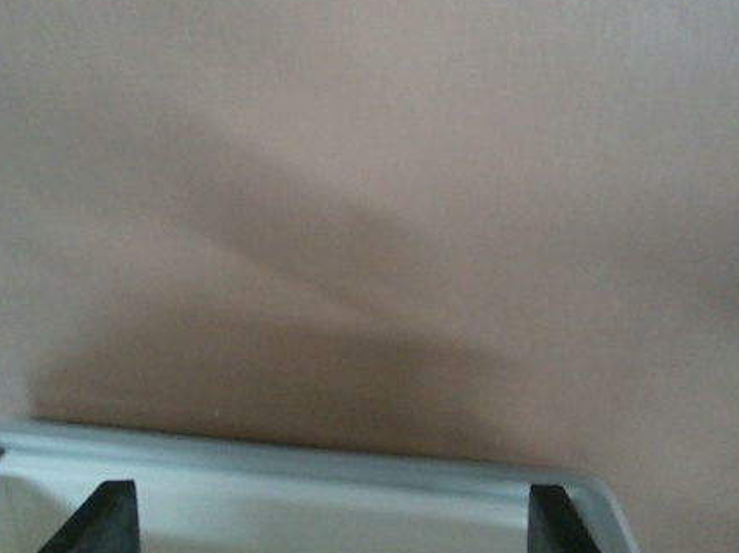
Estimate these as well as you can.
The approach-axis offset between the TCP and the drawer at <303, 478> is 120 millimeters.
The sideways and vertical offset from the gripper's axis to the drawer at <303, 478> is 21 millimeters left and 38 millimeters down.
